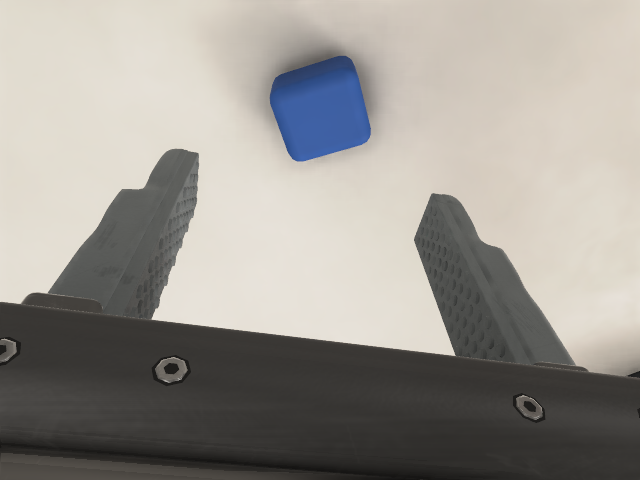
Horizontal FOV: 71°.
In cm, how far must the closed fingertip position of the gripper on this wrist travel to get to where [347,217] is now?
11.2

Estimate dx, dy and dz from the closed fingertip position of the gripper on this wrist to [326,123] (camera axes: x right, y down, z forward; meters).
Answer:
(0.005, -0.037, 0.045)

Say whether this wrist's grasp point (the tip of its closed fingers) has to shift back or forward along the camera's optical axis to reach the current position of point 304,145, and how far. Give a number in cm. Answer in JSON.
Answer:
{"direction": "forward", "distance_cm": 5.1}

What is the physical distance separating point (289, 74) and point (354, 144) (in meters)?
0.044

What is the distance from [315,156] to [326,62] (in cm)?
4.2

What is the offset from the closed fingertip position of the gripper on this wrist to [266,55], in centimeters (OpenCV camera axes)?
(-2.3, -7.3, 5.9)

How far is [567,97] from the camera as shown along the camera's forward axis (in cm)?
22.5

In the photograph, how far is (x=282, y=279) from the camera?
28.9cm

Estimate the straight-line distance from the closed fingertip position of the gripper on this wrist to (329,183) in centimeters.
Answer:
10.0

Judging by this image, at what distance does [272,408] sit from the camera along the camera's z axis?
0.185 feet

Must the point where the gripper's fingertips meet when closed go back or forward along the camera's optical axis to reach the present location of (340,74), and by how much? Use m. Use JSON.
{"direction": "forward", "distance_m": 0.035}

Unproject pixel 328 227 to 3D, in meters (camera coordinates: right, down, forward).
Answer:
(0.005, -0.007, 0.267)

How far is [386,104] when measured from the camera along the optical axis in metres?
0.225

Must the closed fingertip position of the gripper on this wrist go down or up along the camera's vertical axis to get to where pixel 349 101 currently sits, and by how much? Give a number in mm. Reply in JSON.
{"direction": "up", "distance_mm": 45}

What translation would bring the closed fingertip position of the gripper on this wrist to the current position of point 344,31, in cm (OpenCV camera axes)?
(1.3, -8.2, 5.3)

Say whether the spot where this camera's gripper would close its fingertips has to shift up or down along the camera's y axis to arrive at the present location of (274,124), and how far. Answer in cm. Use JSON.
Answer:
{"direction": "up", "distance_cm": 4.5}

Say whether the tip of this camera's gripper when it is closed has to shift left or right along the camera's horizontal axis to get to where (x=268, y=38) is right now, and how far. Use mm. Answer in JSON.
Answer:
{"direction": "left", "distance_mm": 22}

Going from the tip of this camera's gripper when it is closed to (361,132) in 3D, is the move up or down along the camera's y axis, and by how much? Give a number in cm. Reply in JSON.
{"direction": "up", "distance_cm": 3.4}

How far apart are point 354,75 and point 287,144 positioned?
4.2cm

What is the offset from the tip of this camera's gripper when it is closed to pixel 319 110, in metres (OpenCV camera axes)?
(0.002, -0.042, 0.042)
